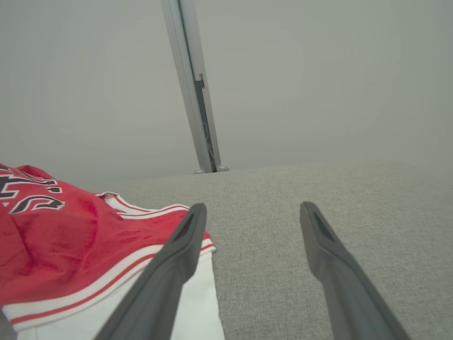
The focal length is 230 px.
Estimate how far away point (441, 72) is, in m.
0.61
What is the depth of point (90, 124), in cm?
64.6
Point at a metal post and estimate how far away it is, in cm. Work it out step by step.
Position in the image: (193, 94)
Edges: (180, 87), (208, 82)
Size in the image = sqrt((208 - 180)^2 + (87 - 82)^2) = 28 px
True size ≈ 7.4 cm
Distance = focal length * true size / size in the image = 230 * 7.4 / 28 = 60.8 cm
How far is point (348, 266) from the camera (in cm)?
7.1
